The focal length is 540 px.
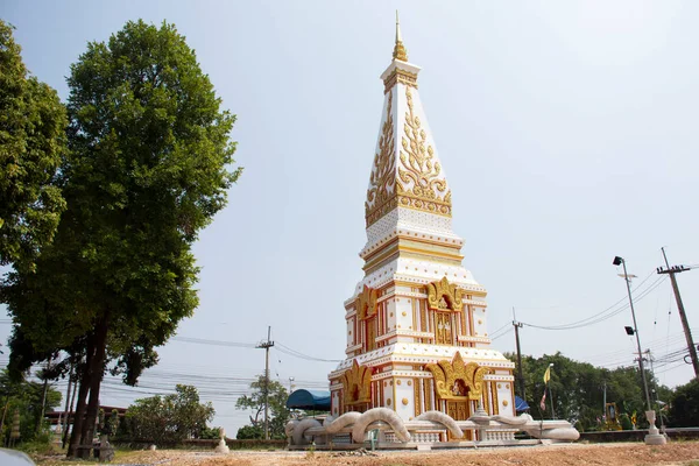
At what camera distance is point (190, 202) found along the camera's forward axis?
15375 millimetres

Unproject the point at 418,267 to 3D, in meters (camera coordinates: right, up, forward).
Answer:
(2.69, -1.33, 20.81)

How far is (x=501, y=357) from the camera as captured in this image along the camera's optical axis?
67.4 feet

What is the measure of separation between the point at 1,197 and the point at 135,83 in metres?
6.74

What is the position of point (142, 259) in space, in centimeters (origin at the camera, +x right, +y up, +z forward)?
(-545, -69, 1415)

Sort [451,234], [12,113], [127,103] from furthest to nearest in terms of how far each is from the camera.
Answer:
[451,234]
[127,103]
[12,113]

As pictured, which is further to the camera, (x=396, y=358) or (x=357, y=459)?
(x=396, y=358)

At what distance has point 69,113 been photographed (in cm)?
1567

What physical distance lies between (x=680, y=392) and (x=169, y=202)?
1377 inches

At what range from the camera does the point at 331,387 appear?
21.8 meters

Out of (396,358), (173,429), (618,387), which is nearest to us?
(396,358)

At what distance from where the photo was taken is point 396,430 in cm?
1462

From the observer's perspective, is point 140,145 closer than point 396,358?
Yes

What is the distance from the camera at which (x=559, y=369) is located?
57156 mm

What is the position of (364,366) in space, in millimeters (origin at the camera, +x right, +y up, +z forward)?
(519, -4753, 19141)

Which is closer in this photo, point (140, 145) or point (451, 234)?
point (140, 145)

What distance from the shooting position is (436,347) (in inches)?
752

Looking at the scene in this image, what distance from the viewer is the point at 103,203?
14.5 meters

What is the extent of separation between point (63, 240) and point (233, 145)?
5.68 metres

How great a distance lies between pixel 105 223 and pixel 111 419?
29054mm

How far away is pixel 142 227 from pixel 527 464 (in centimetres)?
1143

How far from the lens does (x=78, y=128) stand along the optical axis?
15656 millimetres

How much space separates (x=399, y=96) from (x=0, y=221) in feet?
59.8
